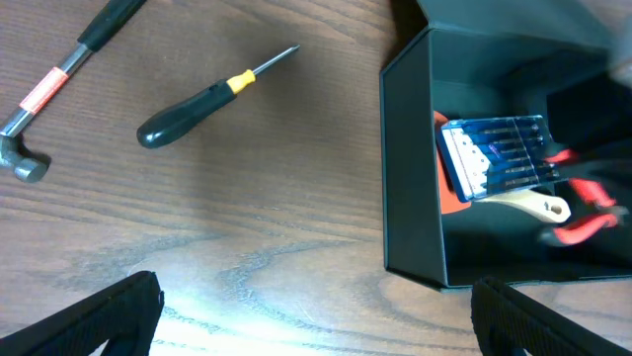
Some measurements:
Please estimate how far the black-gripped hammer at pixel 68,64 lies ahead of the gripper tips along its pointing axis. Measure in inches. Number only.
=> 6.8
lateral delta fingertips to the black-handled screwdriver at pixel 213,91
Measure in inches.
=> left 3.2
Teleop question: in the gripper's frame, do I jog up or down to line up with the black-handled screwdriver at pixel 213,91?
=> up
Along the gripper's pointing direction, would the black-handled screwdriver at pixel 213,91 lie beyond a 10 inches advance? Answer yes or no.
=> No
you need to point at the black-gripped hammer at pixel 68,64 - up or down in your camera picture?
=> up
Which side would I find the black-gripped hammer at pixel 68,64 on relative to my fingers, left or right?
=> left
